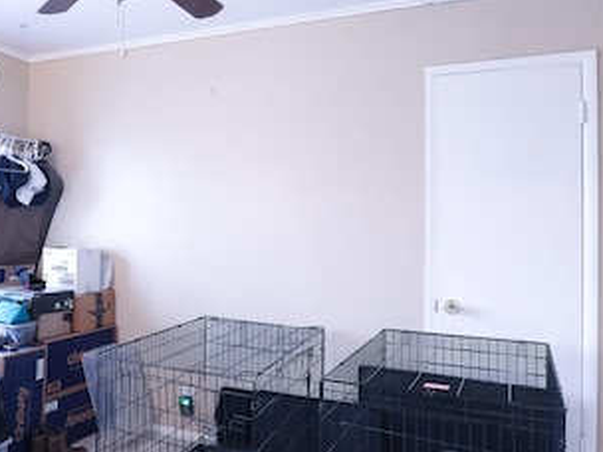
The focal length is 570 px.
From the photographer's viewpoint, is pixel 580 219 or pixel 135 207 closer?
pixel 580 219

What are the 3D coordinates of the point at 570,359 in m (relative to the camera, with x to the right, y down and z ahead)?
(1.25, 0.65, 3.13)

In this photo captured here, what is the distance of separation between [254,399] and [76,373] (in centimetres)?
117

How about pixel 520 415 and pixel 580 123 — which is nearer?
pixel 520 415

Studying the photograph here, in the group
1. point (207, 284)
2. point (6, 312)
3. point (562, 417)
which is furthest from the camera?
point (207, 284)

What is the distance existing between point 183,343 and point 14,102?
7.11 ft

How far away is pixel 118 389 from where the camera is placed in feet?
9.40

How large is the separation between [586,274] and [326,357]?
136 cm

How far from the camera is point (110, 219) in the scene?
380 centimetres

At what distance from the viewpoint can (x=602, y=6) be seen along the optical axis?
3.09 m

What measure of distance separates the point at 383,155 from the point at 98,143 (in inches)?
76.6

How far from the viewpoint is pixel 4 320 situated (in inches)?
118

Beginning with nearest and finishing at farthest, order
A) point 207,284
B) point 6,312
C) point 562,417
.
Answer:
point 562,417, point 6,312, point 207,284

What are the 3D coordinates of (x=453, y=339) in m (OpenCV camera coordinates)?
(0.75, 0.59, 3.22)

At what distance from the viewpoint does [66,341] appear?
327 cm

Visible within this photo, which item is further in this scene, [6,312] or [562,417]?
[6,312]

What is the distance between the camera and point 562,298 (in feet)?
10.2

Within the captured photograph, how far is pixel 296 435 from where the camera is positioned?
3255mm

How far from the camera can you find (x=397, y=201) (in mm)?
3319

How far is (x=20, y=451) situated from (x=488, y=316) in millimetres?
2624

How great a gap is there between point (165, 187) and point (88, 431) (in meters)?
1.67

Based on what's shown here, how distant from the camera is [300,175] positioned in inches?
136

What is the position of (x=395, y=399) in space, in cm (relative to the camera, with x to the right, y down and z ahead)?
(38, 76, 266)
